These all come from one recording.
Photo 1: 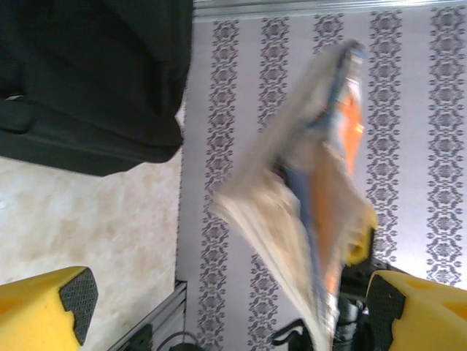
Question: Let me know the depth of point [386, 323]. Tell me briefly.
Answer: Roughly 8.4 centimetres.

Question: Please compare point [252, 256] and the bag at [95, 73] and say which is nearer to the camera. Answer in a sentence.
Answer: That would be the bag at [95, 73].

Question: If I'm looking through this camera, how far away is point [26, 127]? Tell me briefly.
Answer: 17.5 centimetres or so.

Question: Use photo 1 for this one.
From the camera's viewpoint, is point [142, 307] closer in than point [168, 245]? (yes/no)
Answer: Yes.

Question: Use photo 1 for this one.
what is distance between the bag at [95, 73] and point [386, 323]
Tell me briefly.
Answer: 25.7 centimetres

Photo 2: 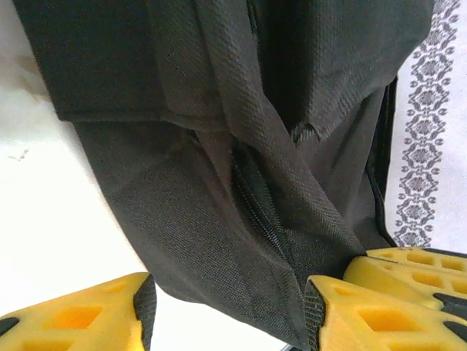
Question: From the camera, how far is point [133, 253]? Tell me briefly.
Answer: 19.3 centimetres or so.

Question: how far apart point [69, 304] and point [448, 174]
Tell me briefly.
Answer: Looks like 71.5 centimetres.

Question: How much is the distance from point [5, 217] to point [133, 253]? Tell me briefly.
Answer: Approximately 7.6 centimetres.

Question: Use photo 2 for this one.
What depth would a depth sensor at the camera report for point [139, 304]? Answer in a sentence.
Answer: I'd estimate 7.8 centimetres.

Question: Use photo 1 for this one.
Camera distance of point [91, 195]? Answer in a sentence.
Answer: It's roughly 36.4 centimetres from the lens.

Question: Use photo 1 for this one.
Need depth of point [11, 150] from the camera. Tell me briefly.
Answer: 23.3 centimetres or so.

